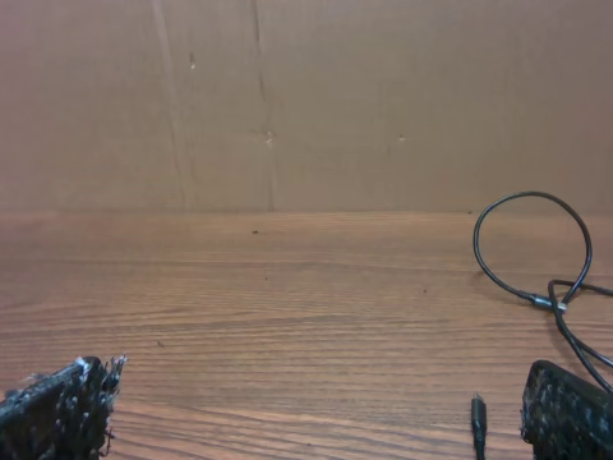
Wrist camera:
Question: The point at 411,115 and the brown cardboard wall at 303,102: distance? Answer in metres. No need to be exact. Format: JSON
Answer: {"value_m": 0.15}

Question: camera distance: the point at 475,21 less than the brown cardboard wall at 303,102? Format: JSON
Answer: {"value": true}

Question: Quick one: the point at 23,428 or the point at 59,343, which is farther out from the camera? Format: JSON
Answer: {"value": "point at 59,343"}

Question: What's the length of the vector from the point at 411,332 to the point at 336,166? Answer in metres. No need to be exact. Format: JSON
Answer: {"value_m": 0.31}

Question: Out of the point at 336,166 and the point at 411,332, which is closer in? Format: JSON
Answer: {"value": "point at 411,332"}

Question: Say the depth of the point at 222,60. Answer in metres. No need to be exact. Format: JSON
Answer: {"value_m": 0.58}

